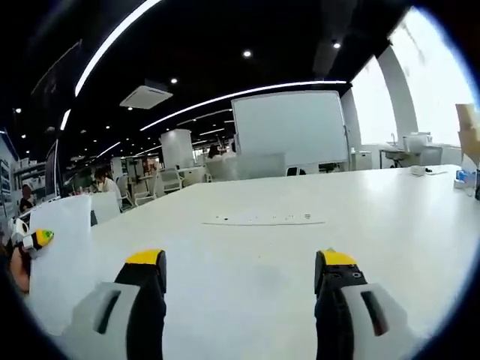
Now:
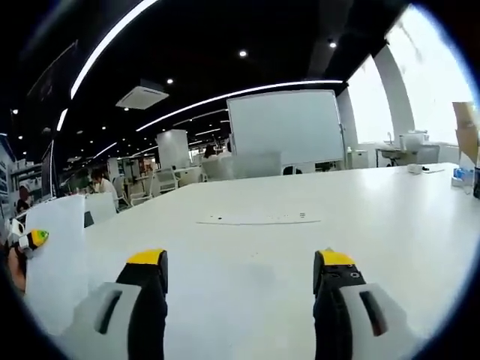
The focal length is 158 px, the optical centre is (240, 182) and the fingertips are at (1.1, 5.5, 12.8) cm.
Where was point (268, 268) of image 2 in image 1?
[272, 270]
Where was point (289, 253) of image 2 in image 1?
[294, 253]
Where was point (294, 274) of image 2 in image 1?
[298, 275]
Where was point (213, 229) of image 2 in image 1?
[218, 229]
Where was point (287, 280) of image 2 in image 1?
[291, 280]
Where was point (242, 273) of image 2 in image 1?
[247, 273]
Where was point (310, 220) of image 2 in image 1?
[315, 222]
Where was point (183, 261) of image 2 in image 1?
[185, 261]
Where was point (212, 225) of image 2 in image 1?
[217, 226]
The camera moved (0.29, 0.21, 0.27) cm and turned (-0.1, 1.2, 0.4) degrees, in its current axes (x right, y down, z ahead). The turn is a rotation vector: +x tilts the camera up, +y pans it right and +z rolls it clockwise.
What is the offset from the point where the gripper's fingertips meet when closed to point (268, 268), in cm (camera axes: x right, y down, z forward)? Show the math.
Match in image 1: (272, 270)
Lens distortion: too large to triangulate
Depth by eye ≈ 18.8 cm
Right of the camera ≈ 3.7 cm
Down from the camera ≈ 11.7 cm
From the fingertips = (right, down, depth) − fingertips = (3.7, 11.7, 18.8) − (1.1, 5.5, 12.8) = (2.6, 6.2, 6.0) cm
Would the fingertips close on that exact spot? no
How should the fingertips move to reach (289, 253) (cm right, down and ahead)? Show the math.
Match in image 1: (294, 253)
Lens distortion: too large to triangulate
Depth by eye ≈ 21.2 cm
Right of the camera ≈ 7.4 cm
Down from the camera ≈ 10.6 cm
From the fingertips = (right, down, depth) − fingertips = (7.4, 10.6, 21.2) − (1.1, 5.5, 12.8) = (6.3, 5.1, 8.4) cm
Would the fingertips close on that exact spot? no
